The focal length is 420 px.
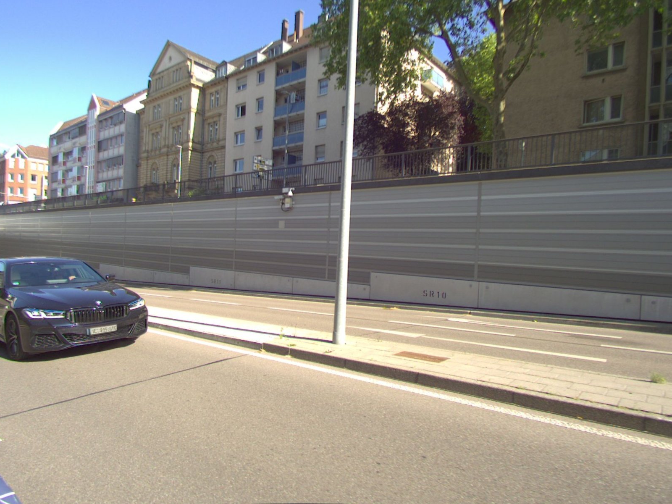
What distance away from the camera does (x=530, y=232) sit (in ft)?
41.6

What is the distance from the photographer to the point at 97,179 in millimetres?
60563

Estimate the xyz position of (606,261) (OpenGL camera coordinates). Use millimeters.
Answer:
(7060, -244, -11589)

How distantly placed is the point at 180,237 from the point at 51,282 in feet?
55.7

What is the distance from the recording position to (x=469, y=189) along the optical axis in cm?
1378

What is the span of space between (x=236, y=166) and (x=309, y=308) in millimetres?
35319

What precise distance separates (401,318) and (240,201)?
11.8 metres

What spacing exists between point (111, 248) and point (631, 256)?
2969 centimetres

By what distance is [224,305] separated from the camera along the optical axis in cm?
1401

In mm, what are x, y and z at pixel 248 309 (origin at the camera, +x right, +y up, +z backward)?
(-2742, -1754, -12950)

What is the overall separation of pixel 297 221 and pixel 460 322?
30.3ft

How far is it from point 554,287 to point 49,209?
4228 cm

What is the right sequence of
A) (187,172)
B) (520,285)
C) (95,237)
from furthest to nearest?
1. (187,172)
2. (95,237)
3. (520,285)

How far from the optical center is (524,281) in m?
12.8

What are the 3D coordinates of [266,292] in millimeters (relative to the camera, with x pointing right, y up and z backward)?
(-3232, -1831, -19243)

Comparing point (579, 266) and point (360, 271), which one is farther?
point (360, 271)

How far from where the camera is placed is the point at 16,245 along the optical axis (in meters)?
42.9

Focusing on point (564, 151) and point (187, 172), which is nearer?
point (564, 151)

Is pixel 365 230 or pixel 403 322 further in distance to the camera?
pixel 365 230

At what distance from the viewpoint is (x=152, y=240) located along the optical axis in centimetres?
2565

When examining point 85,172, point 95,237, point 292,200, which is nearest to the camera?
point 292,200

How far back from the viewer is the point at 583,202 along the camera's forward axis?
1190 centimetres

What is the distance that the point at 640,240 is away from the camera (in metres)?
11.2
